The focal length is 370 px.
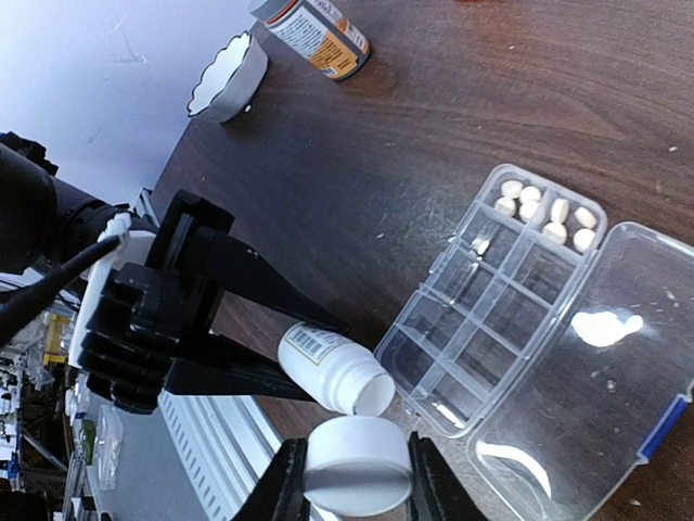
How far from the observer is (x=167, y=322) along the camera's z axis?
8.2cm

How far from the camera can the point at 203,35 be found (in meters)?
0.552

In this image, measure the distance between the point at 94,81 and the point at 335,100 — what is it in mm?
499

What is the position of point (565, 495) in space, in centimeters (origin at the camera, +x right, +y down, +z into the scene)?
(9.5, 10.6, 12.1)

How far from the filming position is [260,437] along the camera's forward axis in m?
0.247

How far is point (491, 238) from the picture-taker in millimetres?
184

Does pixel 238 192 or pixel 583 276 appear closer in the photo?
pixel 583 276

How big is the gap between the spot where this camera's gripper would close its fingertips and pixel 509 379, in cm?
9.3

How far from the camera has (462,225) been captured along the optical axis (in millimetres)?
186

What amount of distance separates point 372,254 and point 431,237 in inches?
1.63

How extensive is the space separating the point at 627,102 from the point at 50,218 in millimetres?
305

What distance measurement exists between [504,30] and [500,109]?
0.249ft

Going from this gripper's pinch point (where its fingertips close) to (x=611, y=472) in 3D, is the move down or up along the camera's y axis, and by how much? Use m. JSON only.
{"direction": "down", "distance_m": 0.038}

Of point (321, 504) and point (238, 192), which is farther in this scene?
point (238, 192)

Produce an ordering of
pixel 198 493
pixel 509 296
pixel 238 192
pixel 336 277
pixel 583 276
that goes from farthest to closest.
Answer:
pixel 238 192, pixel 198 493, pixel 336 277, pixel 509 296, pixel 583 276

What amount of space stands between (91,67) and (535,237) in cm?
70.2

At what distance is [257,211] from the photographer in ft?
1.095

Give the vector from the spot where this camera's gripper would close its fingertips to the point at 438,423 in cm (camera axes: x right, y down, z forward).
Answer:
(4.2, 3.0, 7.9)

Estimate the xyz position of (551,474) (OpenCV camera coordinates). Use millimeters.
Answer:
(90, 98, 129)

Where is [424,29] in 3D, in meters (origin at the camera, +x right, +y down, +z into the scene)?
(0.062, -0.195, 0.269)

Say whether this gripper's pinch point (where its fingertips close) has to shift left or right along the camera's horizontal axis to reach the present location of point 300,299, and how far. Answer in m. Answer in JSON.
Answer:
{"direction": "left", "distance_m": 0.025}

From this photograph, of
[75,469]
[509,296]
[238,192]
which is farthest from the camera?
[75,469]

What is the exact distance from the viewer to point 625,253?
0.138 m

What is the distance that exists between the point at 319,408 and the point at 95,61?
0.660 m

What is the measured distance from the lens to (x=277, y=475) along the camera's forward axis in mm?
71

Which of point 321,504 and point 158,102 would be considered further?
point 158,102

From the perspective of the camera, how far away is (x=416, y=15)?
28.2cm
